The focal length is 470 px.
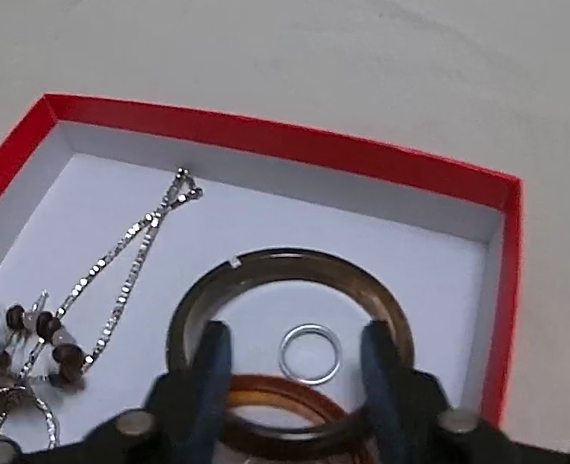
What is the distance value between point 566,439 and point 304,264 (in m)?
0.113

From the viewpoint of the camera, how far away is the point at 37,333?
16.3 centimetres

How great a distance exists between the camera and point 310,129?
0.159 metres

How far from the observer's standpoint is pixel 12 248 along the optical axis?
191mm

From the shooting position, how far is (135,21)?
11.79 inches

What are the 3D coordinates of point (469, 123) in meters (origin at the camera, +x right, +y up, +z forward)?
(0.091, 0.053, 0.214)

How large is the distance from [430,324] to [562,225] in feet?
0.269

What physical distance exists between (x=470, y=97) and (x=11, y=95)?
285 millimetres

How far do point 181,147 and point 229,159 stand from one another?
0.073ft

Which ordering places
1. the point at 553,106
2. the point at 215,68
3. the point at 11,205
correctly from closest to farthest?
the point at 11,205 < the point at 553,106 < the point at 215,68

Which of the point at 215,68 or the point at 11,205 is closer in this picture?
the point at 11,205

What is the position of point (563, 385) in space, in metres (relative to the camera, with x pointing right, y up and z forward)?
(0.098, -0.056, 0.139)

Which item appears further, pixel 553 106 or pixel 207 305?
pixel 553 106

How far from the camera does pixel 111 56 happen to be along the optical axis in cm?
27.5

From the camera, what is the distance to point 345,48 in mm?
257

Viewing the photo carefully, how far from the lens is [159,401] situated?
0.087 metres

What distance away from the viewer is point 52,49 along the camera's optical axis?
293 mm

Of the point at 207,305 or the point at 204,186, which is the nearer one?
the point at 207,305

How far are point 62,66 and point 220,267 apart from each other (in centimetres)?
21.2

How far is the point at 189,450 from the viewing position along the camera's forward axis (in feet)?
0.253

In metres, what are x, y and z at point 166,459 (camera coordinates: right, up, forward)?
(-0.021, -0.040, 0.074)

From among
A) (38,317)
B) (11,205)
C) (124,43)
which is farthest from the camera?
(124,43)

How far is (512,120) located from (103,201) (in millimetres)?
203
